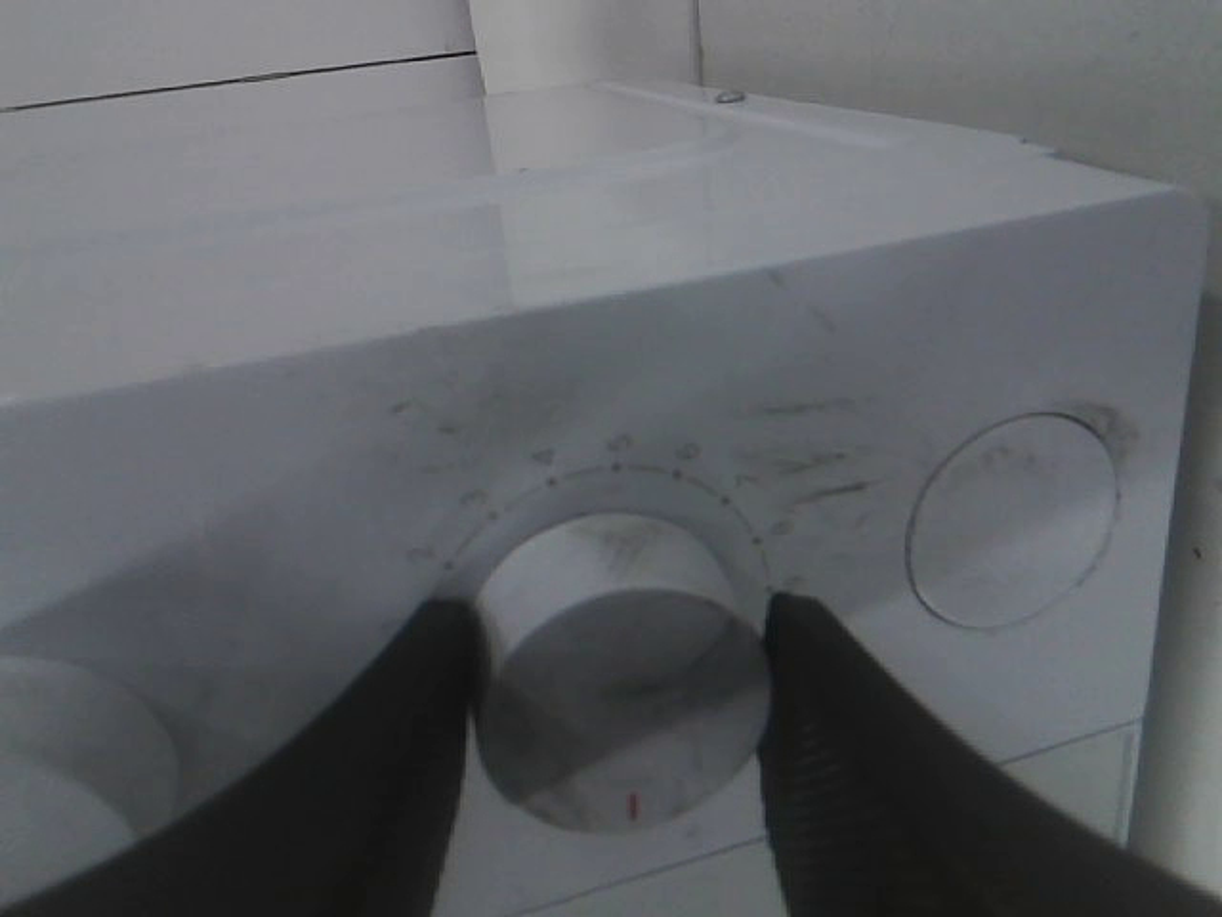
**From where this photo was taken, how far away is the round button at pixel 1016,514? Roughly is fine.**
The camera is 6 inches from the round button at pixel 1016,514.

